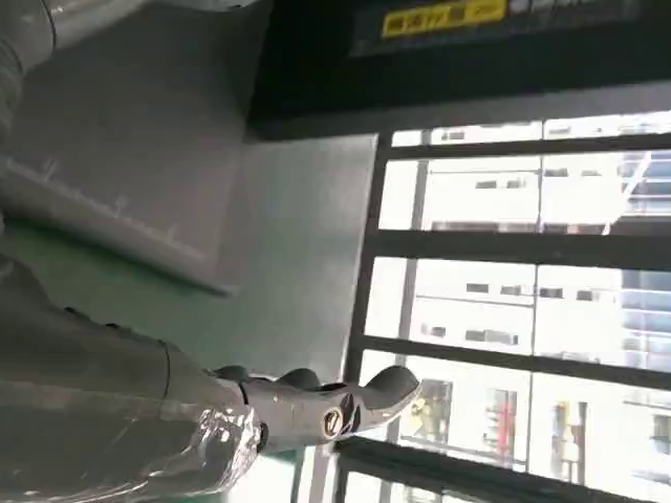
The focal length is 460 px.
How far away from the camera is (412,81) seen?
1.166 ft

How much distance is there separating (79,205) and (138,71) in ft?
0.325

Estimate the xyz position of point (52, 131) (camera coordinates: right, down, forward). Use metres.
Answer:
(-0.152, -0.065, 0.233)

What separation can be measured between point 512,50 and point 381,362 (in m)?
2.429

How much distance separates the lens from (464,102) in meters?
0.336

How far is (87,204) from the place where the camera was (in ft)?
0.838

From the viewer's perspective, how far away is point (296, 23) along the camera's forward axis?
1.372 feet

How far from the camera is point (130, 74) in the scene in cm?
28.0

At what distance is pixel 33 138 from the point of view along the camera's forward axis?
0.223 m

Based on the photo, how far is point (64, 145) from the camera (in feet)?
0.787

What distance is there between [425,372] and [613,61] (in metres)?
2.445

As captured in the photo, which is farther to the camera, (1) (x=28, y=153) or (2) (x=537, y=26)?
(2) (x=537, y=26)

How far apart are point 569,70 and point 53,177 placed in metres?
0.330

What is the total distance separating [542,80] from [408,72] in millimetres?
97

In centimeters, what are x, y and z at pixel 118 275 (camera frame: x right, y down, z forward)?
(-15.3, 1.7, 31.0)

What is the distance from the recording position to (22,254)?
0.812 feet

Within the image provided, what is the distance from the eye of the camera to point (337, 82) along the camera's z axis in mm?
381

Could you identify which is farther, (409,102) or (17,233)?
(409,102)

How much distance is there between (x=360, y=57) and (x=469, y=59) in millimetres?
89

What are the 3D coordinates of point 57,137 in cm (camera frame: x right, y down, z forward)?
(-15.1, -6.2, 23.6)

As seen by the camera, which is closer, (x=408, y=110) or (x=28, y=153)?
(x=28, y=153)
